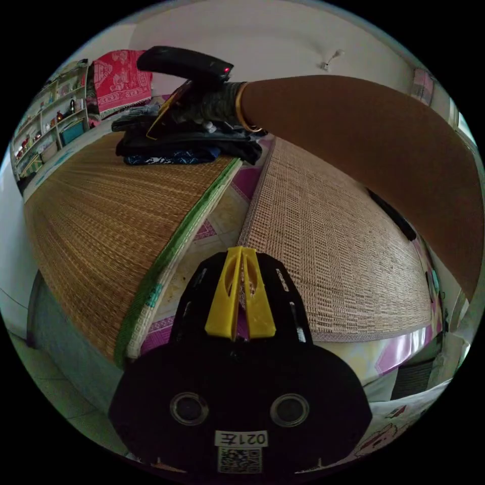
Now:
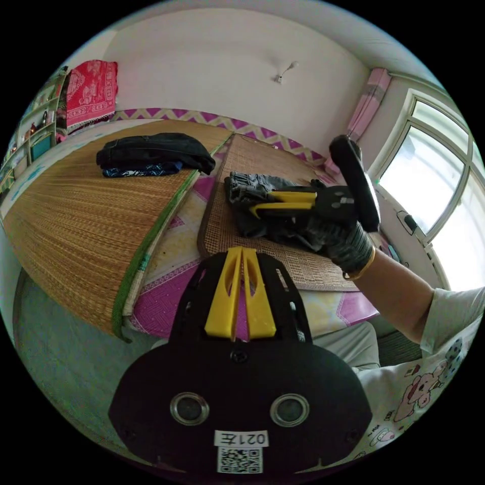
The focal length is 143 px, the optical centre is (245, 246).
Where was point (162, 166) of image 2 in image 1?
[194, 153]
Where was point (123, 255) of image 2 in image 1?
[127, 282]
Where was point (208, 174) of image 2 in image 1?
[253, 164]
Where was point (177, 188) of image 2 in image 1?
[211, 181]
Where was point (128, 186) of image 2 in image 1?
[150, 177]
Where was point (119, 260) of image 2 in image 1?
[122, 288]
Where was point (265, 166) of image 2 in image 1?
[319, 160]
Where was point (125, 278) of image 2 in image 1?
[127, 315]
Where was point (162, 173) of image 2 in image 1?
[193, 160]
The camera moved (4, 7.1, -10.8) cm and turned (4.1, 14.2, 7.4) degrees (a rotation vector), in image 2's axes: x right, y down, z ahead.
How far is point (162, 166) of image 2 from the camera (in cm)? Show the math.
In image 1: (194, 153)
Lens distortion: too large to triangulate
Estimated depth ~ 41.6 cm
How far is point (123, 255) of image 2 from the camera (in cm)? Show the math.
In image 1: (127, 282)
Lens distortion: too large to triangulate
Estimated depth ~ 22.7 cm
